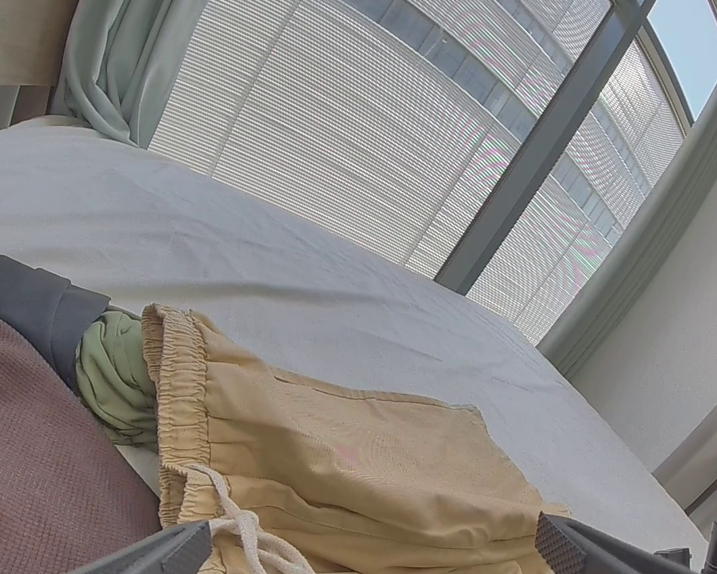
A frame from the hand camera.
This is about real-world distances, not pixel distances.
**How long would a straight line from the spot at pixel <523, 562> to the spot at pixel <565, 231> be?**
Around 1698 mm.

**Find the depth of the spot at pixel <266, 387>.**
Around 209 mm.

**I need to know which of the spot at pixel <132, 151> and the spot at pixel <57, 401> is farther from the camera.**
The spot at pixel <132, 151>.

